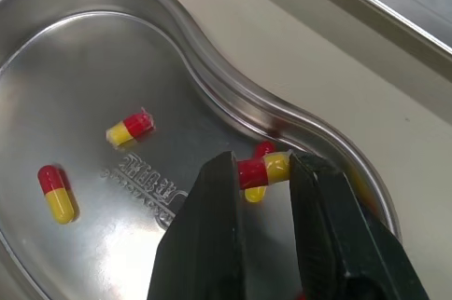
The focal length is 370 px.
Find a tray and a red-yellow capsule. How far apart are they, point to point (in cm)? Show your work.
Tray: at (74, 48), depth ≈ 15.7 cm
Red-yellow capsule: at (53, 185), depth ≈ 13.9 cm
Offset across the image ≈ 5.6 cm
Depth offset = 15.7 - 13.9 = 1.8 cm
Distance = √(offset across the image² + depth offset²) = √(5.6² + 1.8²) = 5.9 cm
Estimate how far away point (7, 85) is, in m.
0.154
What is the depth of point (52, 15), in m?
0.155
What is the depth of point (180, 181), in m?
0.142
